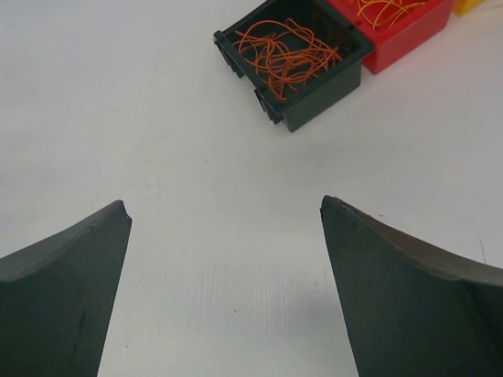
Question: What's the minimum gripper opening that fits around the black bin at (318, 98)? A rough figure will do. Say it as you would aloud.
Answer: one hundred eighteen millimetres

Question: Where along the depth axis is the red bin at (401, 34), counting from the camera? A rough figure will do. Say it as you would aloud.
Answer: three hundred sixty-nine millimetres

